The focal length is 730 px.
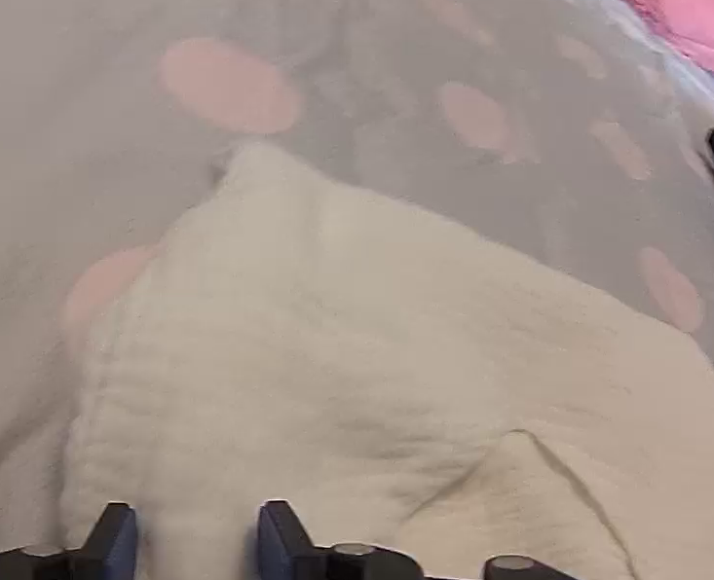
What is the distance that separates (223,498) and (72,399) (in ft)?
0.337

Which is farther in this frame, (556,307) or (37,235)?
(556,307)

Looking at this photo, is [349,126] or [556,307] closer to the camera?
[556,307]

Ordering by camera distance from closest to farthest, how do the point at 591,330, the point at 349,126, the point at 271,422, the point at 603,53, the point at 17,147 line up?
the point at 271,422, the point at 17,147, the point at 591,330, the point at 349,126, the point at 603,53

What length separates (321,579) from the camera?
0.098 meters

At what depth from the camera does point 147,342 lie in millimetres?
157

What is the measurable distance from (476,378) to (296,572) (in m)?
0.150

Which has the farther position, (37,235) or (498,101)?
(498,101)

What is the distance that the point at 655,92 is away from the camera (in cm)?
75.3

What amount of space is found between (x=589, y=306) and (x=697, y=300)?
0.851 feet

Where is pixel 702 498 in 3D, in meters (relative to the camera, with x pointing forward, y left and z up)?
(0.277, -0.152, -0.083)

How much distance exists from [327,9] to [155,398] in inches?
14.44

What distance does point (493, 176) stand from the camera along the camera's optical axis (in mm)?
430

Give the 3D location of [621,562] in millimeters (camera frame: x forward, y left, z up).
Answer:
(238, -100, -94)

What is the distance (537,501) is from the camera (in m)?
0.232

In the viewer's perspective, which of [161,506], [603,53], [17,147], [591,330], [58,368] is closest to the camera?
[161,506]

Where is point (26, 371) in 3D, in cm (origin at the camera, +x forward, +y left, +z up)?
(21.6, 10.6, -2.6)

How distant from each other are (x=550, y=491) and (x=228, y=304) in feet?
0.449

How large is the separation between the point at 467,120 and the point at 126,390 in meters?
0.354

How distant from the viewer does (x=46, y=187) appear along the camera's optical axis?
0.258 metres

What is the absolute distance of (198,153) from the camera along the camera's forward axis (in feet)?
1.013

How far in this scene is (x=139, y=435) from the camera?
0.467ft

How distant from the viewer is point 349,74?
0.411 m
